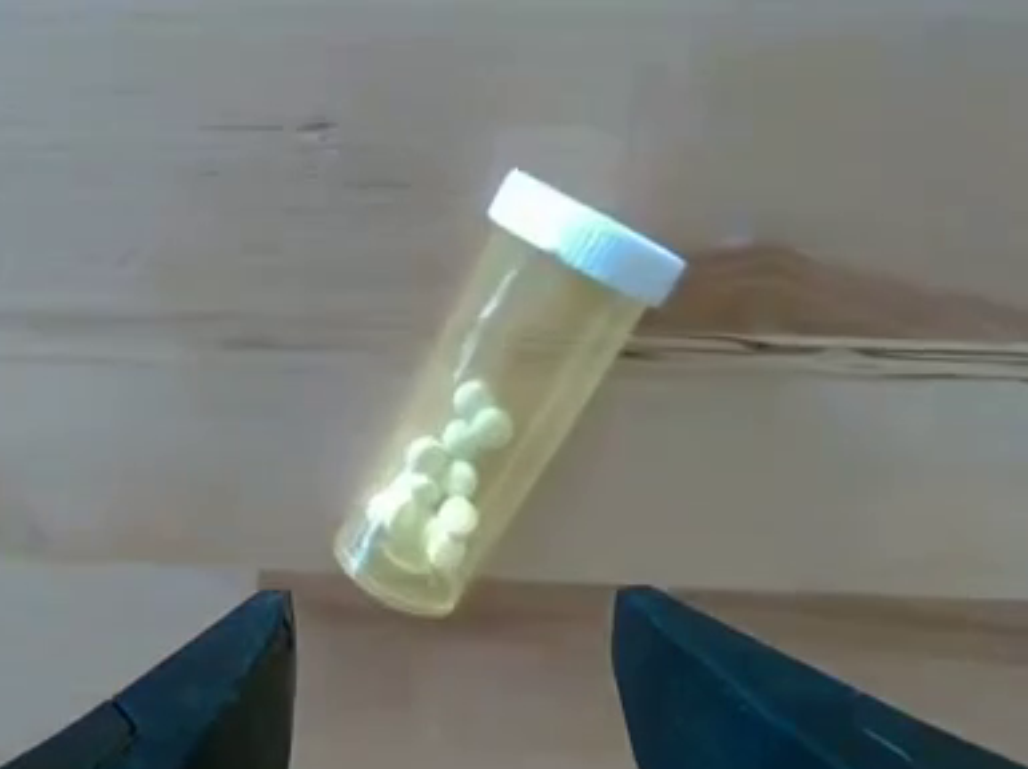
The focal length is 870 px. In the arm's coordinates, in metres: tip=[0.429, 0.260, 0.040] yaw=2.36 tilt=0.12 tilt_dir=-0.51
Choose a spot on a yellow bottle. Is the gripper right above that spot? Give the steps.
Yellow bottle: pixel (495, 404)
Spot straight below the gripper: (476, 502)
Error right in the image ≈ 0.002 m
Error up in the image ≈ 0.016 m
Image right, in the arm's axes = (cos(yaw), sin(yaw)) = (cos(2.36), sin(2.36)) = (-0.710, 0.704)
Image up, in the arm's axes = (-sin(yaw), cos(yaw)) = (-0.704, -0.710)
Move = error right × image right + error up × image up = 0.002 × (-0.710, 0.704) + 0.016 × (-0.704, -0.710) = (-0.013, -0.010) m
Target = tip + move = (0.429, 0.260) + (-0.013, -0.010) = (0.416, 0.250) m
Length of the move = √((-0.013)² + (-0.010)²) = 0.016 m
Lined up (within 0.02 m)? 0.016 < 0.02, so yes
